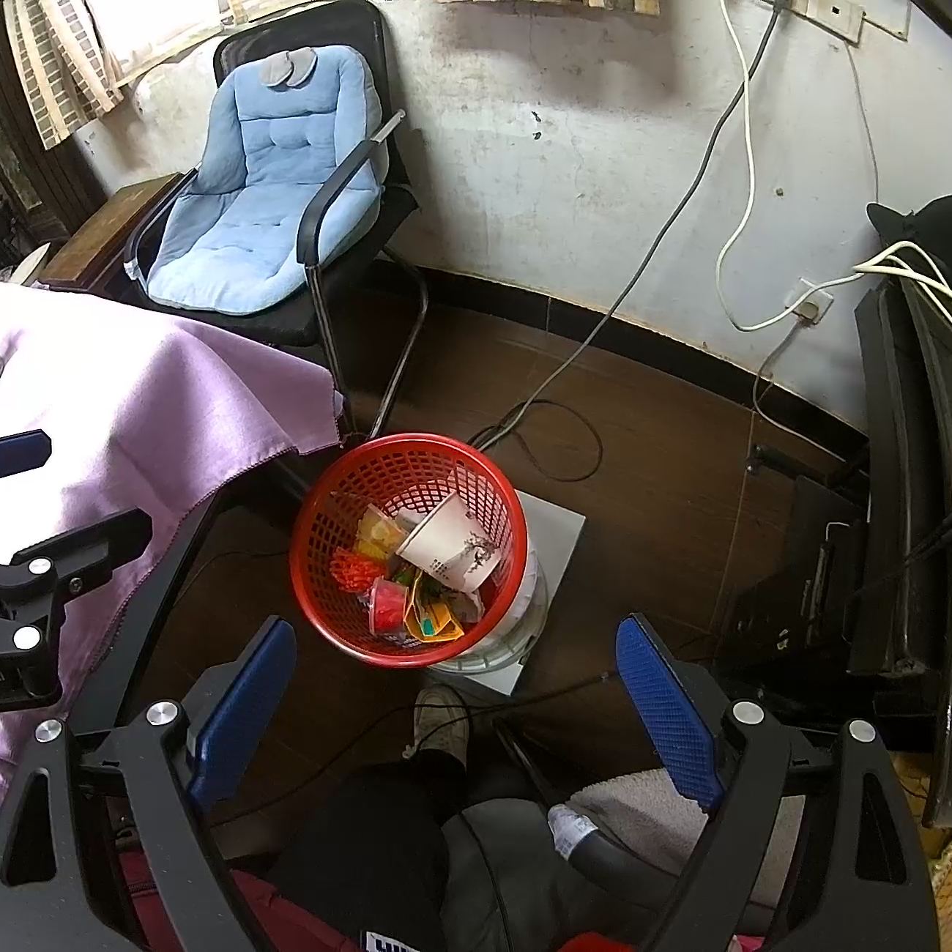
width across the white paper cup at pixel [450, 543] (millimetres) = 84
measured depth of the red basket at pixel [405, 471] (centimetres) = 45.6
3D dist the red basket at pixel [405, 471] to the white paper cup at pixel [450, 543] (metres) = 0.087
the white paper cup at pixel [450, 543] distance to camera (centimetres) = 43.5
